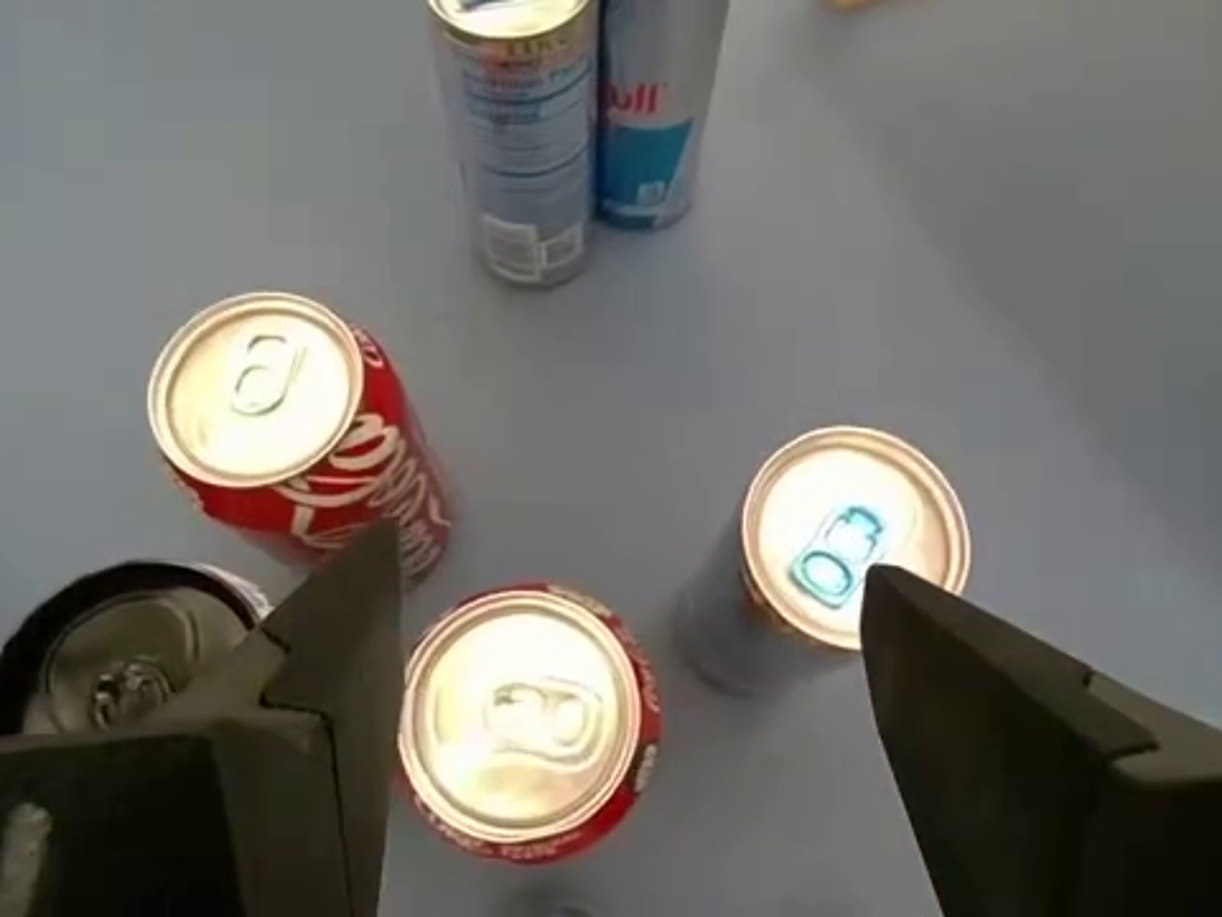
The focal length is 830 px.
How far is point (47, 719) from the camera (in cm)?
15.1
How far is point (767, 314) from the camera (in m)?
0.36
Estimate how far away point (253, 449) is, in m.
0.20
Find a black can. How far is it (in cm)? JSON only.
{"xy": [143, 622], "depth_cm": 15.7}
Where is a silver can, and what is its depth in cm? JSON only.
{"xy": [518, 47], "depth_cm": 24.0}
